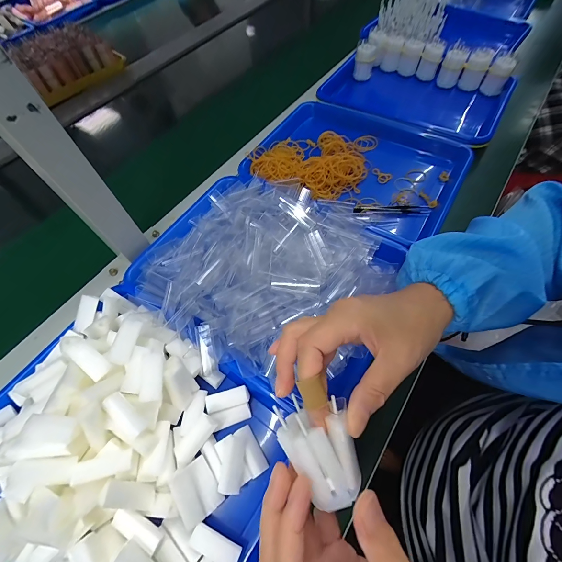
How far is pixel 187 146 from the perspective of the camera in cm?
173.9

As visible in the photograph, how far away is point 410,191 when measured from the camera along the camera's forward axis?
0.463 metres

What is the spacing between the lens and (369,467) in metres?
0.293

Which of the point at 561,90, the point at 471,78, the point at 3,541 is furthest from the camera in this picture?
the point at 561,90

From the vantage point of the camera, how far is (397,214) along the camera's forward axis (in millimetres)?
438

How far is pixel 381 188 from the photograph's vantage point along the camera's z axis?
0.468m

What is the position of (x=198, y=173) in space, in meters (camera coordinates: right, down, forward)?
(-0.525, -0.687, 1.819)

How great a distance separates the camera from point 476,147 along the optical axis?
479 mm

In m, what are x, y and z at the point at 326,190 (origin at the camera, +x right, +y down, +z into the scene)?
(0.074, -0.147, 0.463)

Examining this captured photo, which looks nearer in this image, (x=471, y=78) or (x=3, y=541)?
(x=3, y=541)

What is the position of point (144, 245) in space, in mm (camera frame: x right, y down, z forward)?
(-196, -51, 410)

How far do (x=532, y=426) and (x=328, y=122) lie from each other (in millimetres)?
546

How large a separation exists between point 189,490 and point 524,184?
3.744ft

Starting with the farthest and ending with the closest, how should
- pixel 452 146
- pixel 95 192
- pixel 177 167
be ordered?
pixel 177 167 > pixel 452 146 > pixel 95 192

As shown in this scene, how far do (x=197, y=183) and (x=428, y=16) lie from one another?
1.414 meters

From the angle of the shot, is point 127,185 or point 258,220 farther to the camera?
point 127,185

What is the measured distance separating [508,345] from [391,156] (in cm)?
37.7

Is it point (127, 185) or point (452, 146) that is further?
point (127, 185)

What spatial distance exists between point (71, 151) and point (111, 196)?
6.4 cm

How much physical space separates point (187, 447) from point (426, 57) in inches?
31.61

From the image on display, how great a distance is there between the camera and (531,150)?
0.814 meters

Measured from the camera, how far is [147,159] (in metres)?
1.811

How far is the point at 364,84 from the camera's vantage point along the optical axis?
0.618m
